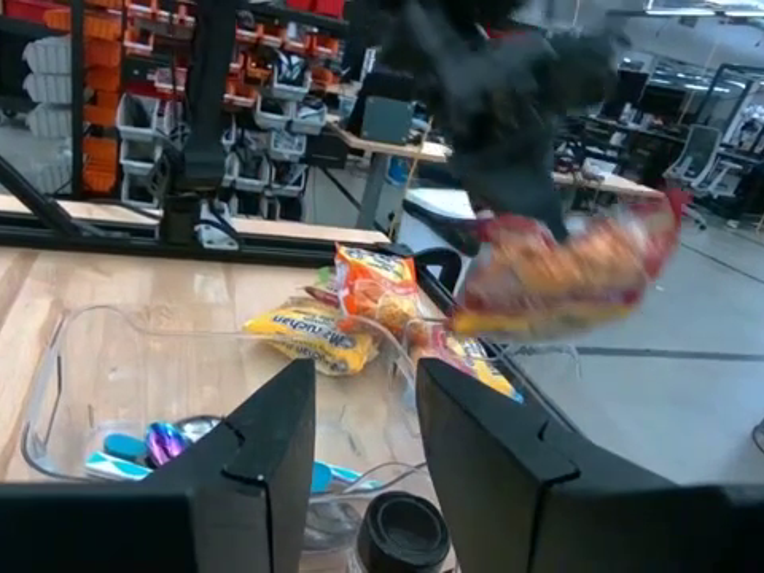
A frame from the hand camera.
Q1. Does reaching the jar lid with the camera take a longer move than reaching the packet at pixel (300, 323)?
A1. no

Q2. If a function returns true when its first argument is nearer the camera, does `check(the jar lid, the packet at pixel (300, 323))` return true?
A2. yes

